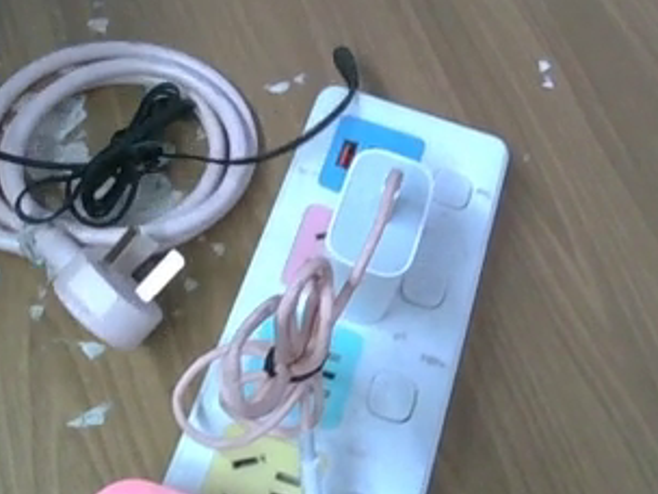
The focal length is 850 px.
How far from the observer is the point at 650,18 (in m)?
0.41

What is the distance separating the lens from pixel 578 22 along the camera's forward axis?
402mm

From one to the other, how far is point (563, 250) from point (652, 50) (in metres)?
0.12

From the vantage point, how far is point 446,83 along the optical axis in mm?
376

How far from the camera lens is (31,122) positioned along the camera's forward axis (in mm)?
336

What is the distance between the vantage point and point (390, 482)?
10.52 inches

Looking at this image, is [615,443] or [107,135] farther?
[107,135]

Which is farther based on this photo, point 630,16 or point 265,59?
point 630,16

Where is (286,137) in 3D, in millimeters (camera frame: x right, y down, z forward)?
(-17, -46, 353)

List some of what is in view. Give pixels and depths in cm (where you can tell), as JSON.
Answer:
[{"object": "white charger", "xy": [382, 222], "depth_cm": 21.3}, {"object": "strip", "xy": [414, 397], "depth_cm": 28.0}, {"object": "coiled pink cable", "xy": [234, 128]}]

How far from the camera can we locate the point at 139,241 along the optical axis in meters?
0.31

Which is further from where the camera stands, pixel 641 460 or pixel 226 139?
pixel 226 139

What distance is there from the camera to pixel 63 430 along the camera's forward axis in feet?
0.96

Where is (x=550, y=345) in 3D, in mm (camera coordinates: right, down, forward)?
(86, 38, 327)

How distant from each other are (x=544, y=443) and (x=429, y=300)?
7.0 cm

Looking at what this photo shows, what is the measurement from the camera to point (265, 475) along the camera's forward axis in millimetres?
264

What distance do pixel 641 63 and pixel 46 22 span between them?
273 millimetres

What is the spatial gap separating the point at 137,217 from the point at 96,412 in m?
0.08
